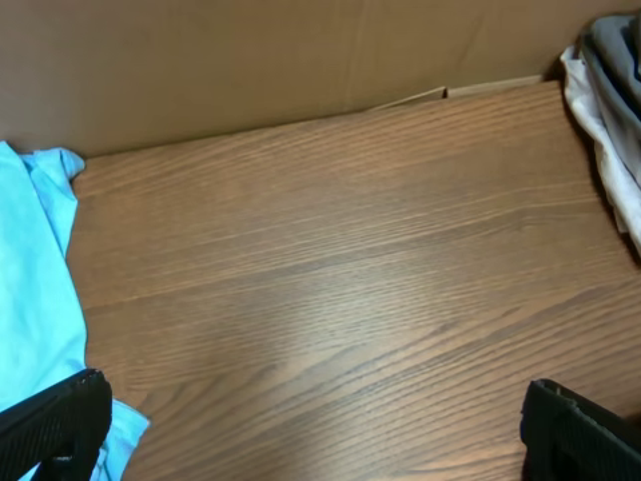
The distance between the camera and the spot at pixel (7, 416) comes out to 7.0cm.
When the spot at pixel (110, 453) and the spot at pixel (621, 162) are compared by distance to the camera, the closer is the spot at pixel (110, 453).
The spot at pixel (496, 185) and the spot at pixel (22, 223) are 49.3cm apart.
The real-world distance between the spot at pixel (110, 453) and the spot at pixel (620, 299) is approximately 52.5cm.
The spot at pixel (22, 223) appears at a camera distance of 41.3cm.
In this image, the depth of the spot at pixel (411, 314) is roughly 44.0cm.
